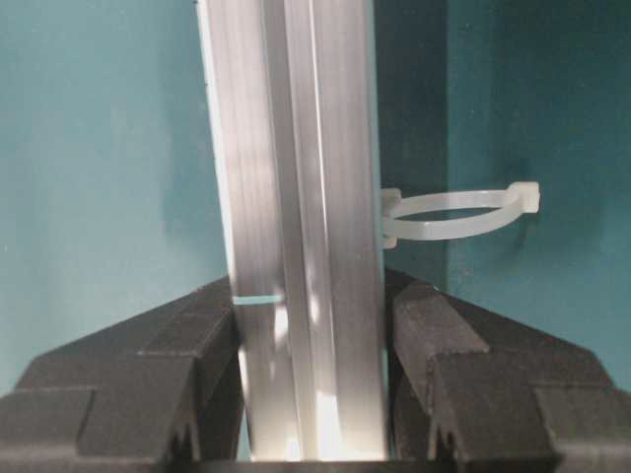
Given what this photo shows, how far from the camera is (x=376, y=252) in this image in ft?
0.400

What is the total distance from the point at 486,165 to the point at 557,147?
0.064 feet

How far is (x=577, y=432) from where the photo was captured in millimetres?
77

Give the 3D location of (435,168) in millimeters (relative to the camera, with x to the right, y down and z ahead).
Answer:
(34, -21, 176)

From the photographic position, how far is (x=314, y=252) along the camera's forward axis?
122 mm

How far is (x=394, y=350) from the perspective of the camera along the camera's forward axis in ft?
0.413

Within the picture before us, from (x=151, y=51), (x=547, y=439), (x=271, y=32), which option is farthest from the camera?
(x=151, y=51)

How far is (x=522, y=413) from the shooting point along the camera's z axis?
78mm

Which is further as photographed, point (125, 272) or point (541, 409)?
point (125, 272)

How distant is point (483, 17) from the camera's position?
0.537ft

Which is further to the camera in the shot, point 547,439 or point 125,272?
point 125,272

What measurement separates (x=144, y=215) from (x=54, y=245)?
2.8cm

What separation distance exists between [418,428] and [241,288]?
0.042 metres

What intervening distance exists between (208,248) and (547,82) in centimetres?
10.3

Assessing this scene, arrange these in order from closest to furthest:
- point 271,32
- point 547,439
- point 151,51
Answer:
point 547,439
point 271,32
point 151,51

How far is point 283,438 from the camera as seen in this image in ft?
0.434

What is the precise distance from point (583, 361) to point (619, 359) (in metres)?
0.123

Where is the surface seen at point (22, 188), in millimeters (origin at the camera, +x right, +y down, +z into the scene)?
(-81, -16, 180)

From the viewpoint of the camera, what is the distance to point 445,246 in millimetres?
184

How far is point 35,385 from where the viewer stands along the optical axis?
0.267ft

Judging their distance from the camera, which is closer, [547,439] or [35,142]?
[547,439]

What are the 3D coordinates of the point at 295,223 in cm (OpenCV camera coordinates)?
(-0.3, -0.4, 12.1)

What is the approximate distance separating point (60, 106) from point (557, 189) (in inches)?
5.42
